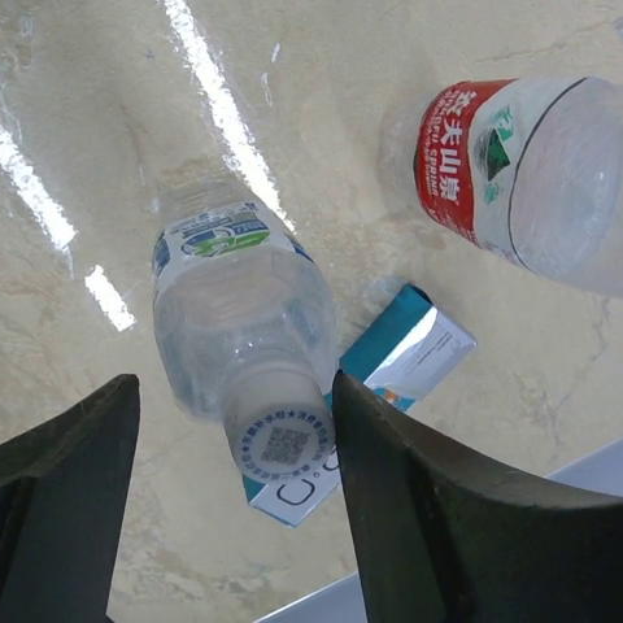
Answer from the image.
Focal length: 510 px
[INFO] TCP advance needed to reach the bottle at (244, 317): 1.9 cm.
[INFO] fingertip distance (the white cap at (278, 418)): 2.6 cm.
